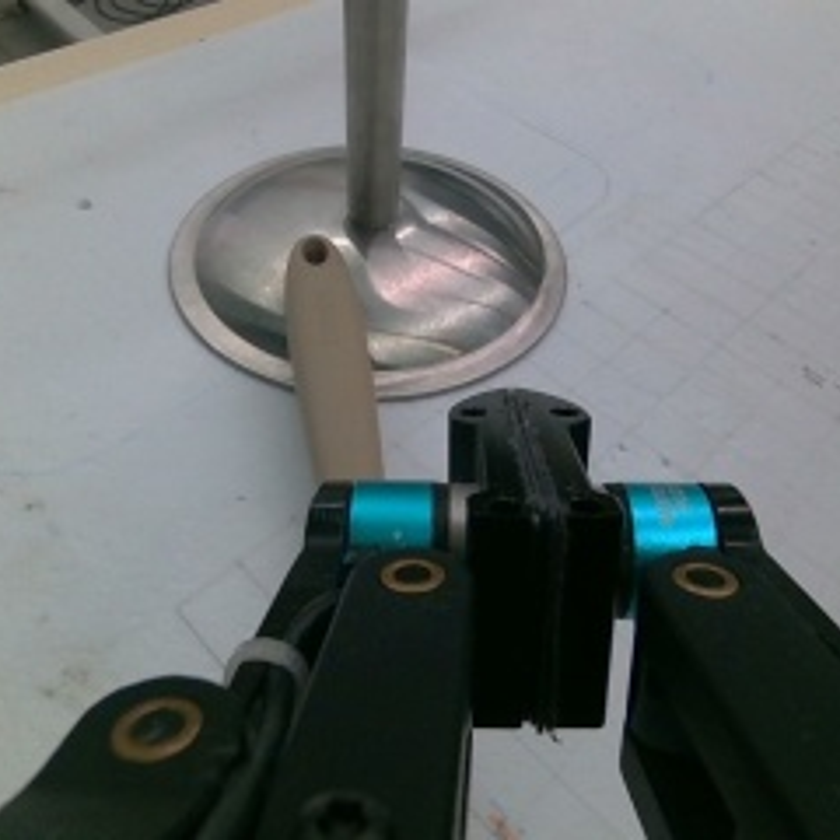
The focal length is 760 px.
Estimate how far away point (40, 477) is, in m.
0.216
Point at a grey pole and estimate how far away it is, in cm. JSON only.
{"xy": [383, 61], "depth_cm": 22.8}
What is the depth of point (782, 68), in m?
0.433
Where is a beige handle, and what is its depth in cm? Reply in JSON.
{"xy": [320, 306], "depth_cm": 23.1}
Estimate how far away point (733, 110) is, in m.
0.395
